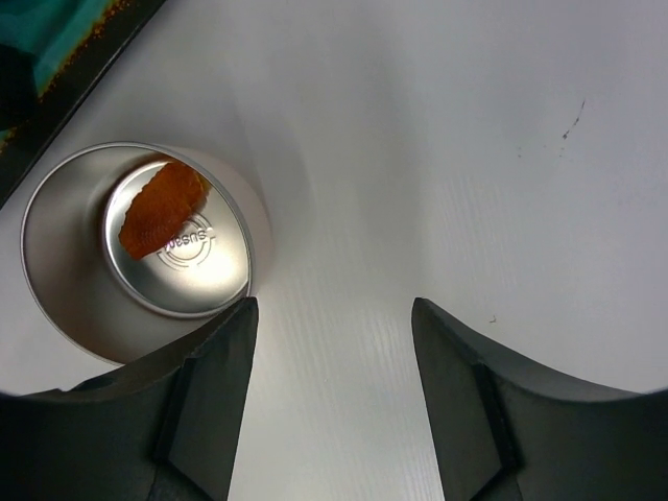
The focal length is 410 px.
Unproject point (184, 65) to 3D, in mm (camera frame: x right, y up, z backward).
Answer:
(-91, 112, -238)

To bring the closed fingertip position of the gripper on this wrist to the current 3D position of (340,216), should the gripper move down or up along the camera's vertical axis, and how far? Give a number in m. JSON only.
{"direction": "up", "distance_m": 0.043}

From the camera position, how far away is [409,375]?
0.920 ft

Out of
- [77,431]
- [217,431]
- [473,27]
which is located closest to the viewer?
[77,431]

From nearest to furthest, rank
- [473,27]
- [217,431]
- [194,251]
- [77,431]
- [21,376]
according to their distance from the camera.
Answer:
[77,431] → [217,431] → [473,27] → [194,251] → [21,376]

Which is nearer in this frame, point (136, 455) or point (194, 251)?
point (136, 455)

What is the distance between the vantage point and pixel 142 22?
21.0cm

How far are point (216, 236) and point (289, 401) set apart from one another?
0.414 ft

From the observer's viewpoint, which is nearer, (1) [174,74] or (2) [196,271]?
(1) [174,74]

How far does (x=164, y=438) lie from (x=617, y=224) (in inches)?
10.93

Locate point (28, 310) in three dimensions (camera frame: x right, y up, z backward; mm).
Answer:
(-213, -38, -278)

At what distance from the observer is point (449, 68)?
235 millimetres

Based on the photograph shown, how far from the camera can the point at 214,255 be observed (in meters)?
0.264

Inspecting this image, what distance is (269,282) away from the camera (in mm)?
267

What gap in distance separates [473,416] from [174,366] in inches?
2.49

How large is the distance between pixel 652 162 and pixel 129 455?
0.298 meters

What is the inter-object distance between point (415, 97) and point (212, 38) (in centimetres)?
12.3

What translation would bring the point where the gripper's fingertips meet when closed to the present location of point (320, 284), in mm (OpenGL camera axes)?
(-9, 0, -118)

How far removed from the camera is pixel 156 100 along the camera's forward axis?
0.799ft

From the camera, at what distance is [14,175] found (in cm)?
23.1

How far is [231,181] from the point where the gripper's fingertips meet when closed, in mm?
125

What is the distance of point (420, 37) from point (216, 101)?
12.4 cm

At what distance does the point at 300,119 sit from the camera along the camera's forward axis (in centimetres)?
24.4

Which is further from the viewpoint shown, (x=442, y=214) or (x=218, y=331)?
(x=442, y=214)

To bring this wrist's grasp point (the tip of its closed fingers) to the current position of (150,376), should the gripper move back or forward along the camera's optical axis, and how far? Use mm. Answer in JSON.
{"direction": "back", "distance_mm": 70}

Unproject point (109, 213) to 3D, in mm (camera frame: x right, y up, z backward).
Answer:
(-146, 26, -258)

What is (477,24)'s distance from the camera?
22.9 cm
